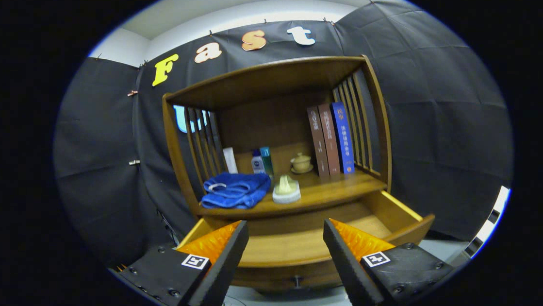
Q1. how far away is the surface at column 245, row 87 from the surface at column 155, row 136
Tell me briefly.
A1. Estimated: 1.017m.

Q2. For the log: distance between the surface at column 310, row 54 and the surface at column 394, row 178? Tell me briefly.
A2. approx 1.190m

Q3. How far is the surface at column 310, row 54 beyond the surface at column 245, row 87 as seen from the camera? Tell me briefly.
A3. Looks like 0.531m.

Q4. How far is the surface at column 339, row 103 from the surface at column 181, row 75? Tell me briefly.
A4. Just about 1.217m.

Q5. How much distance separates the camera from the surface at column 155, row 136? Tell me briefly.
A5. 0.996m, roughly.

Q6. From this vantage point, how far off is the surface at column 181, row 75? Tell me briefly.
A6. Roughly 0.980m from the viewpoint.

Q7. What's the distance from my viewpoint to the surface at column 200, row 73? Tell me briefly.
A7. Somewhere near 0.985m.

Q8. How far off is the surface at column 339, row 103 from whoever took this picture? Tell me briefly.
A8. Somewhere near 0.457m.

